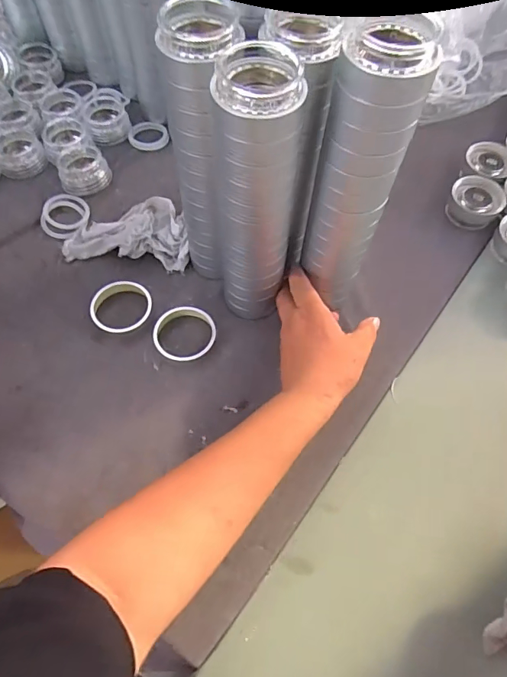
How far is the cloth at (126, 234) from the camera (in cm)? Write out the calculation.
Edge pixels: (62, 243), (189, 257)
Actual size: about 15.4 cm
Apparent size = sqrt((189 - 62)^2 + (257 - 243)^2) = 128 px
Focal length: about 450 px
Distance = focal length * actual size / apparent size = 450 * 15.4 / 128 = 54.1 cm
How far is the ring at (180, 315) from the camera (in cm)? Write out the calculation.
Edge pixels: (152, 334), (216, 334)
Actual size: about 7.1 cm
Apparent size = 216 - 152 = 64 px
Distance = focal length * actual size / apparent size = 450 * 7.1 / 64 = 49.9 cm
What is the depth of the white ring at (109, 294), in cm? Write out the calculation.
Edge pixels: (89, 307), (152, 307)
Actual size: about 7.1 cm
Apparent size = 152 - 89 = 63 px
Distance = focal length * actual size / apparent size = 450 * 7.1 / 63 = 50.7 cm
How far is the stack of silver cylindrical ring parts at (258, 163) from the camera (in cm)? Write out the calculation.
Edge pixels: (258, 41), (258, 318)
Actual size: about 24.5 cm
Apparent size = 318 - 41 = 277 px
Distance = focal length * actual size / apparent size = 450 * 24.5 / 277 = 39.8 cm
